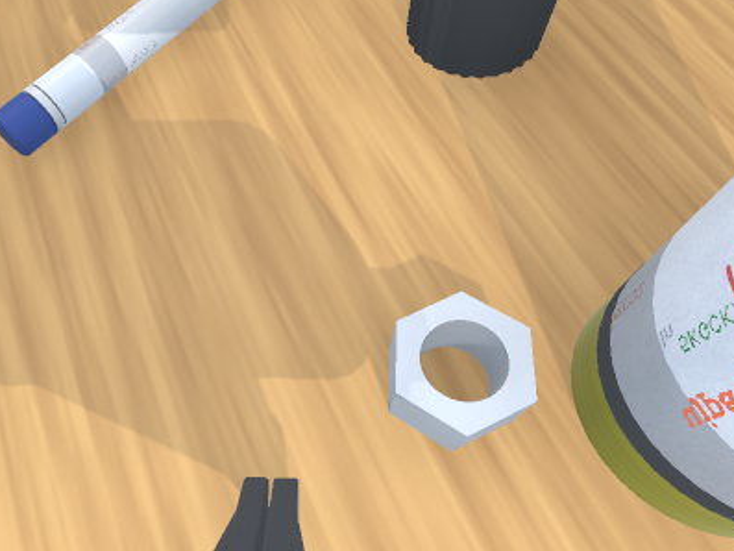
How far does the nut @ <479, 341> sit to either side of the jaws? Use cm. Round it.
It's 5 cm to the right.

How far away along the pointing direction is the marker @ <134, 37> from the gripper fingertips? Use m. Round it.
That'd be 0.09 m.

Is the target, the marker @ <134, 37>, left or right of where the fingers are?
Left.

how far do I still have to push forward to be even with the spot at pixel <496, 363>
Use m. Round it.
Looks like 0.02 m.

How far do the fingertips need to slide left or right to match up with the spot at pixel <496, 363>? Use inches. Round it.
2 in to the right, roughly.

